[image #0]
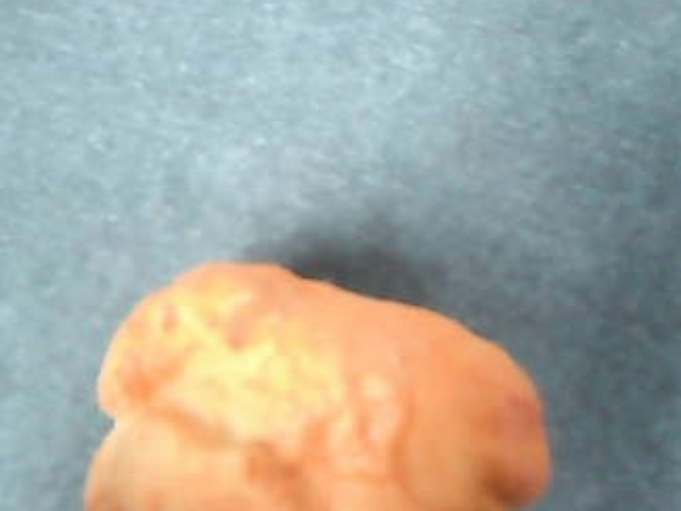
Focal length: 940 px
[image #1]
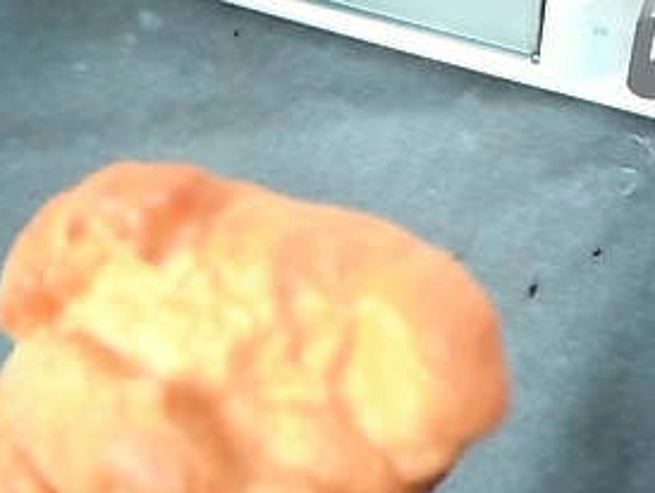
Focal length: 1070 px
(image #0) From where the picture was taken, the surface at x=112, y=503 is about 9.5 cm away.
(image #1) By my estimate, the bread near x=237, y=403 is 9.6 cm from the camera.
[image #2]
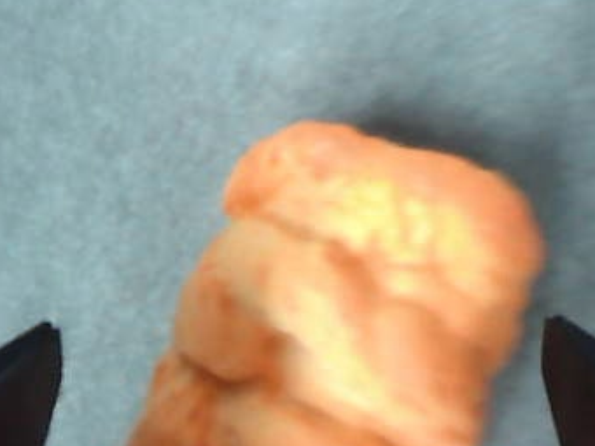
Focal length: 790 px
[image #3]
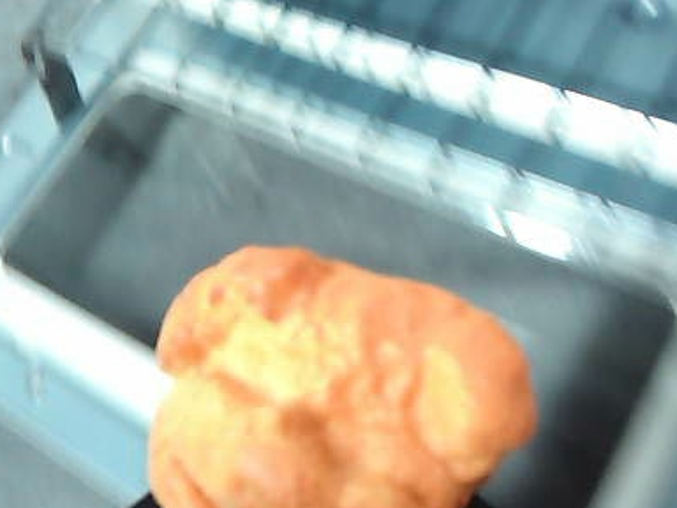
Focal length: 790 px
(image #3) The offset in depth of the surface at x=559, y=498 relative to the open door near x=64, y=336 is -6.6 cm.
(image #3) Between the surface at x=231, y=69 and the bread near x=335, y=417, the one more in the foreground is the bread near x=335, y=417.
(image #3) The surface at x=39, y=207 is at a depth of 34.6 cm.
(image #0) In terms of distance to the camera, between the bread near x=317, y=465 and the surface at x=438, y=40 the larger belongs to the surface at x=438, y=40.
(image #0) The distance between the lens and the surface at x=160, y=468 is 9.1 cm.
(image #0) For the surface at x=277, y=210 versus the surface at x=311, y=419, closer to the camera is the surface at x=311, y=419.
